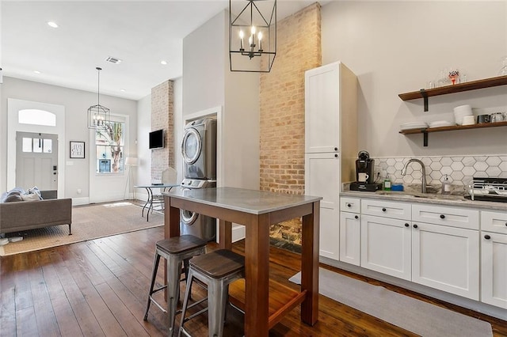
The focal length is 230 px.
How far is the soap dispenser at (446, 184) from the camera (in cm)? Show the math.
Edges: (446, 174), (445, 194)
Real size ≈ 21.1 cm
Apparent size = √((446 - 445)² + (194 - 174)²) = 20 px
Depth = focal length × real size / apparent size = 230 × 21.1 / 20 = 242.7 cm
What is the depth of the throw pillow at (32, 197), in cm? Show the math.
Edges: (21, 197), (40, 196)
Real size ≈ 33.3 cm
Apparent size = √((40 - 21)² + (197 - 196)²) = 19 px
Depth = focal length × real size / apparent size = 230 × 33.3 / 19 = 403.1 cm
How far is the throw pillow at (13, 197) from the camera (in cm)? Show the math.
Edges: (2, 199), (22, 198)
Real size ≈ 32.6 cm
Apparent size = √((22 - 2)² + (199 - 198)²) = 20 px
Depth = focal length × real size / apparent size = 230 × 32.6 / 20 = 374.9 cm
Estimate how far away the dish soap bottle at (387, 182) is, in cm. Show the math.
Edges: (387, 172), (386, 190)
Real size ≈ 22.2 cm
Apparent size = √((387 - 386)² + (190 - 172)²) = 18 px
Depth = focal length × real size / apparent size = 230 × 22.2 / 18 = 283.7 cm
